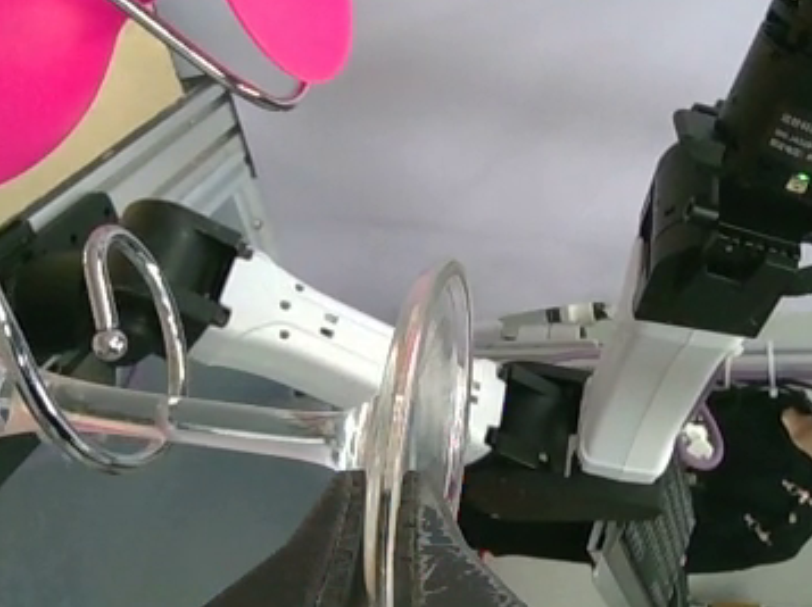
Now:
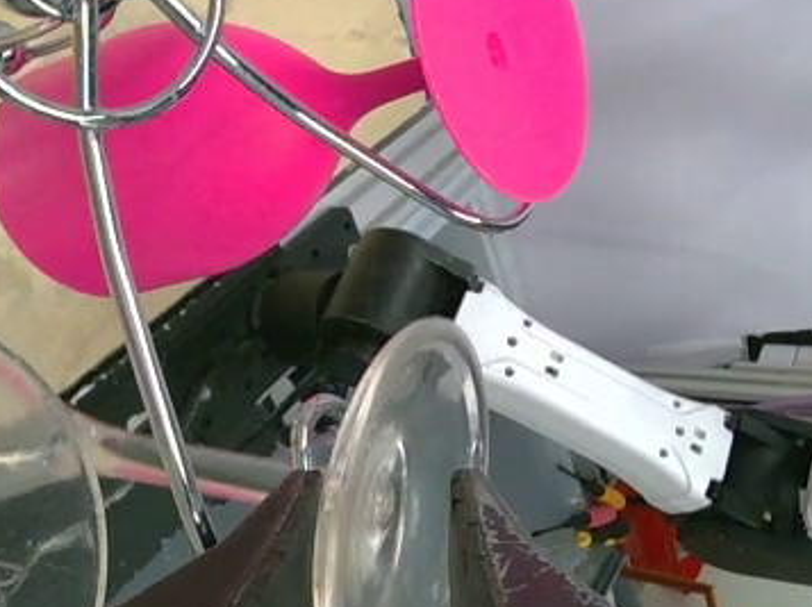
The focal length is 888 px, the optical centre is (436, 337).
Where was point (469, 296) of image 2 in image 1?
[239, 262]
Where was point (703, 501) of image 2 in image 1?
[483, 448]
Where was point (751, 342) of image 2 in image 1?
[508, 322]
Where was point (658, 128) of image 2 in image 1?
[412, 116]
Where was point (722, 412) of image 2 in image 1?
[494, 364]
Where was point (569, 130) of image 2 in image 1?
[335, 25]
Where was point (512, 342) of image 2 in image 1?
[285, 305]
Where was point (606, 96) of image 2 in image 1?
[361, 86]
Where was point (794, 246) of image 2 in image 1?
[541, 224]
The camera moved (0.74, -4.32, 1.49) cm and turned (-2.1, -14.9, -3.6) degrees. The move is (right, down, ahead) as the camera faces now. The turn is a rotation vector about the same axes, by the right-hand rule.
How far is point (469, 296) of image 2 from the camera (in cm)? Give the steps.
Same point in image 1: (239, 262)
Lens distortion: small
Without the rotation = (239, 262) rotated by (2.1, 14.9, 3.6) degrees = (479, 226)
Shift in y = 226 - 296 = -70 px
Pixels from centre = 226 - 337 = -111 px
Depth = (focal length * move down - pixels from centre * move ahead) / shift = (888 * (-4.32) - (-111) * 1.49) / (-70) = (-3836.16 - (-165.39)) / (-70) = -3670.77 / (-70) = 52.4 cm
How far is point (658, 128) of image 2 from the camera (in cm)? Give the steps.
Same point in image 1: (412, 116)
Lens distortion: small
Without the rotation = (412, 116) rotated by (2.1, 14.9, 3.6) degrees = (663, 80)
Shift in y = 80 - 128 = -48 px
Pixels from centre = 80 - 337 = -257 px
Depth = (focal length * move down - pixels from centre * move ahead) / shift = (888 * (-4.32) - (-257) * 1.49) / (-48) = (-3836.16 - (-382.93)) / (-48) = -3453.23 / (-48) = 71.9 cm
